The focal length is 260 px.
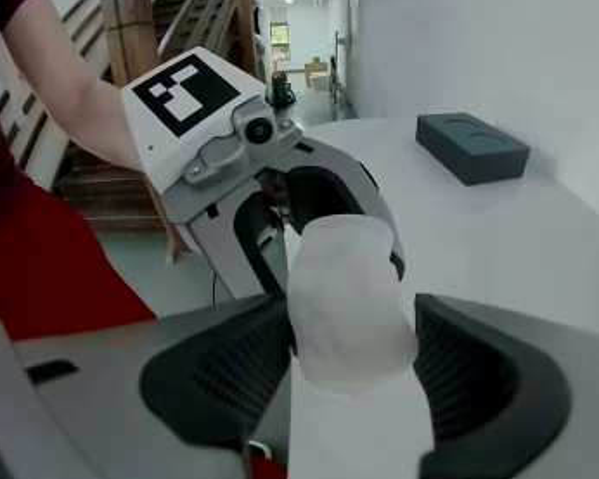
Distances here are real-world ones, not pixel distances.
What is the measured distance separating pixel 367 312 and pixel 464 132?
0.525m

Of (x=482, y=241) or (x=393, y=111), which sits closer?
(x=482, y=241)

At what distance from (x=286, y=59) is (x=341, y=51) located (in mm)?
920

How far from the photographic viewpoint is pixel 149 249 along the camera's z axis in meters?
1.598

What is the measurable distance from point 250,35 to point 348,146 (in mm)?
2590

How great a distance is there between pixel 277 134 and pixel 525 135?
24.50 inches

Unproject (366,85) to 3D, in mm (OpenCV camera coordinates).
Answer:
(593, -1418, 2081)

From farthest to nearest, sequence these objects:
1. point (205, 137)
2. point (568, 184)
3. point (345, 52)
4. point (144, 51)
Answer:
point (345, 52) → point (144, 51) → point (568, 184) → point (205, 137)

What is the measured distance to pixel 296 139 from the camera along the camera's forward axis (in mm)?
172

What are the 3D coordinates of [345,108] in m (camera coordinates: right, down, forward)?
(0.565, -1.696, 3.063)

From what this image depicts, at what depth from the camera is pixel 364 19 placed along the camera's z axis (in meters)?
1.770

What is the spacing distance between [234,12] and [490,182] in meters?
2.917

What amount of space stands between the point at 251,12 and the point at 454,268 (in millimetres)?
3030

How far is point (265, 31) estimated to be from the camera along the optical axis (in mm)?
2910

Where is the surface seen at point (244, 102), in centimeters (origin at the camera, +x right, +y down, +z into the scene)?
(-3.8, -8.4, 15.1)

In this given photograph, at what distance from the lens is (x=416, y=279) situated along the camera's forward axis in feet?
1.018

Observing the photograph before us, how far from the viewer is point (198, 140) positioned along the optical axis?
0.147 meters

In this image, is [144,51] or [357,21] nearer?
[144,51]

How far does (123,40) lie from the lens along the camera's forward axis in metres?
0.777

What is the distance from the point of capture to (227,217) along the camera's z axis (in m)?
0.155

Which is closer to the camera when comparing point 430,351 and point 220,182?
point 430,351

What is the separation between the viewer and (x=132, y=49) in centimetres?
80.7

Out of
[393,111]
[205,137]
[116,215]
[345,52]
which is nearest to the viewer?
[205,137]
